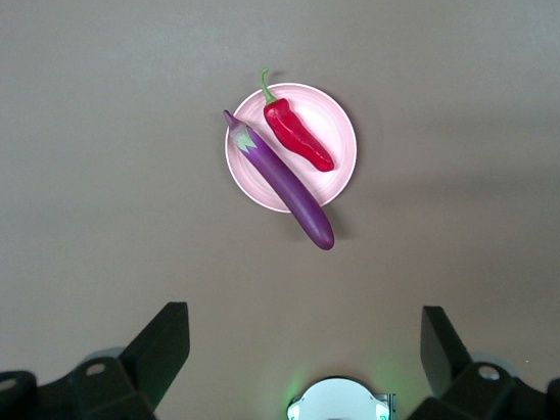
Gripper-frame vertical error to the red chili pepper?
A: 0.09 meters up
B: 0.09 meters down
A: 0.09 meters up
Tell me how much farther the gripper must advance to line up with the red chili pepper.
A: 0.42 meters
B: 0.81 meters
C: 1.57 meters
A: 0.42 meters
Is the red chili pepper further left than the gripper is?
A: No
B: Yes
B: Yes
